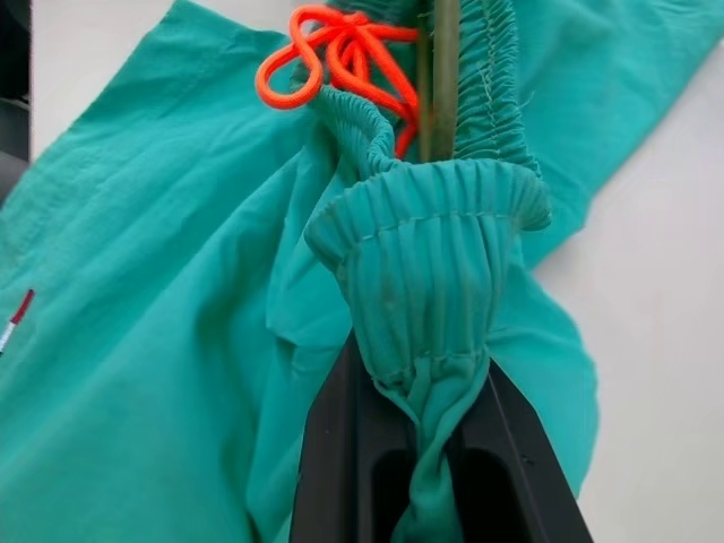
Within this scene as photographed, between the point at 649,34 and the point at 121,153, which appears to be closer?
the point at 121,153

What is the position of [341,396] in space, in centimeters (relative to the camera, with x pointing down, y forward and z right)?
(1.8, 6.4, -0.2)

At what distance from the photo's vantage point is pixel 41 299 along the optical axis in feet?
0.45

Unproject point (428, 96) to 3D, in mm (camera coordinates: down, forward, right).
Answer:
(-48, 122, 19)

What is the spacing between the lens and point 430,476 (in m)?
0.06

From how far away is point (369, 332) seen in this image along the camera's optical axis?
6.6cm

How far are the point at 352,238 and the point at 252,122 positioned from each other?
0.375 ft

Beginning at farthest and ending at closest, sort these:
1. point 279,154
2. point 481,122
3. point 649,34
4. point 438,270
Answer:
point 649,34 → point 279,154 → point 481,122 → point 438,270

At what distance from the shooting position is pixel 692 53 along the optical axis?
0.762 ft

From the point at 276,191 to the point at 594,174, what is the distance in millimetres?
130

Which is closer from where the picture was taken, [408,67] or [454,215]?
[454,215]

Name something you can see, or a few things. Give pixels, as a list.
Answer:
- wire hanger (442, 68)

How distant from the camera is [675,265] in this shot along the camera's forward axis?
0.21 metres

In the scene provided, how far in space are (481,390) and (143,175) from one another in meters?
0.13

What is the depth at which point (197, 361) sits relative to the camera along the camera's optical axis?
0.12m

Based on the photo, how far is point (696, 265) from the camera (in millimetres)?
215

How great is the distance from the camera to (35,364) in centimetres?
12.4
